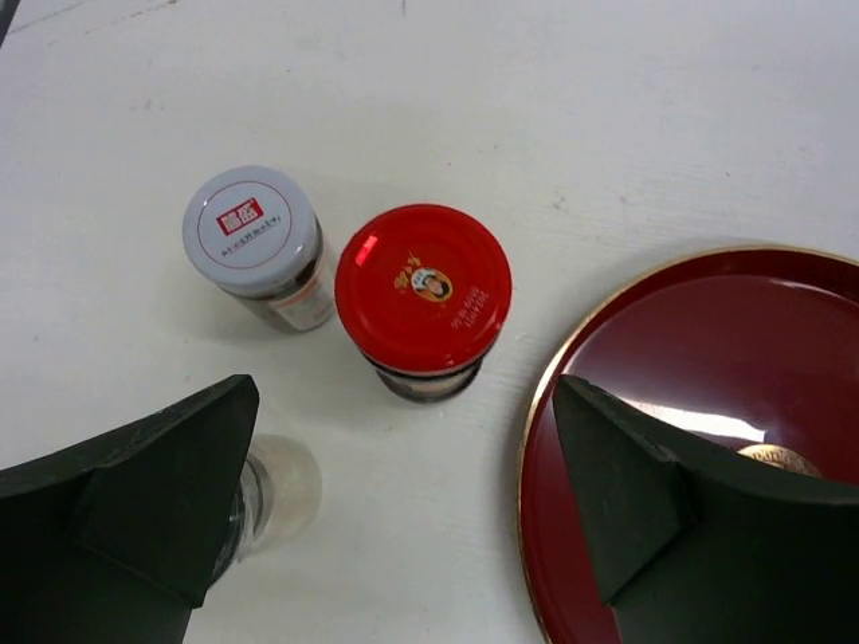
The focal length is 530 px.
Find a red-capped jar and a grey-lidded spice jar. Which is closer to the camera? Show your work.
Red-capped jar: at (424, 282), depth: about 19.2 cm
Grey-lidded spice jar: at (251, 234), depth: about 24.1 cm
Depths: 19.2 < 24.1
Closer: red-capped jar
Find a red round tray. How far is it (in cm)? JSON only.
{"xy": [732, 342], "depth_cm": 31.6}
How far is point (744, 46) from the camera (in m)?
0.37
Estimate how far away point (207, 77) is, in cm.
37.2
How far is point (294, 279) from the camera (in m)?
0.25
